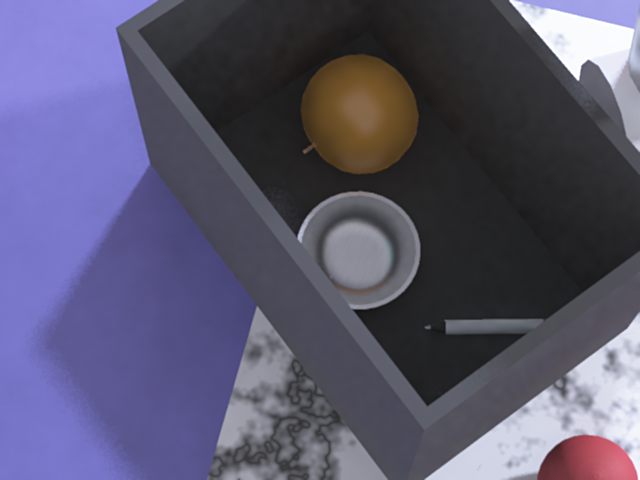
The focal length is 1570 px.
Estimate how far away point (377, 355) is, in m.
0.869
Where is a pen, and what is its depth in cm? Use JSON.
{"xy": [486, 326], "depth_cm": 109.0}
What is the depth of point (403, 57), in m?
1.139
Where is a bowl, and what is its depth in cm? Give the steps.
Location: (363, 247)
Edge pixels: (330, 198), (402, 291)
Size in pixels = √((402 − 330)² + (291 − 198)²) = 118 px
Real size ≈ 8.4 cm
Depth = focal length × real size / size in pixels = 1570 × 8.4 / 118 = 111.8 cm
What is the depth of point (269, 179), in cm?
113.4
